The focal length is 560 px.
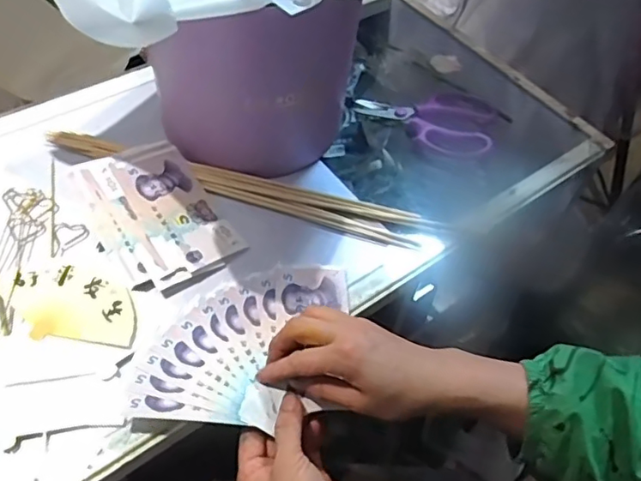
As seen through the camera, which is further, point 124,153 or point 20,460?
point 124,153

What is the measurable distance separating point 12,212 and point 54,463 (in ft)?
0.783

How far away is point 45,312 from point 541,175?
49.8 cm

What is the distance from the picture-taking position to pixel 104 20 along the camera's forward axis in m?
0.307

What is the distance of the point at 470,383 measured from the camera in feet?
1.327

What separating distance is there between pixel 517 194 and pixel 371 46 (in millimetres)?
314

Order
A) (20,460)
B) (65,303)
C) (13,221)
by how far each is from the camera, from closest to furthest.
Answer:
(20,460)
(65,303)
(13,221)

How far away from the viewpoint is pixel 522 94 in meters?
0.676

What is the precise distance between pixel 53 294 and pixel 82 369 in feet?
0.250

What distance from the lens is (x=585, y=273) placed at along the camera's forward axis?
900mm

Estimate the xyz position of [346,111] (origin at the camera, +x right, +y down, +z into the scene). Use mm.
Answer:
(31, -155, 673)

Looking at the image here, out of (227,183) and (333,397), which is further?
(227,183)

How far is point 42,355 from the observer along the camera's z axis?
43.5 centimetres

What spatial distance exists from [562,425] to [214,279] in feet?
0.970

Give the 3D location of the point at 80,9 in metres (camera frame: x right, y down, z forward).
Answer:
(-0.133, -0.128, 0.311)

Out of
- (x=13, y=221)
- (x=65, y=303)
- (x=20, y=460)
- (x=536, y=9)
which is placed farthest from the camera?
(x=536, y=9)

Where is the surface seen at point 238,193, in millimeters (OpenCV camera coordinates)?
(-80, -46, 548)

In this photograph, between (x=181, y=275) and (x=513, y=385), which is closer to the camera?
(x=513, y=385)

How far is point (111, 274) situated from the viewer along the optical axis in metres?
0.481

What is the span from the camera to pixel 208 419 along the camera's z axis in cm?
40.5

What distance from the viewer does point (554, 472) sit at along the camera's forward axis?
406mm

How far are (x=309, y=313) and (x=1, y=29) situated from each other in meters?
0.681

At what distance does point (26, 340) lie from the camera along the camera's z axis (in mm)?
441
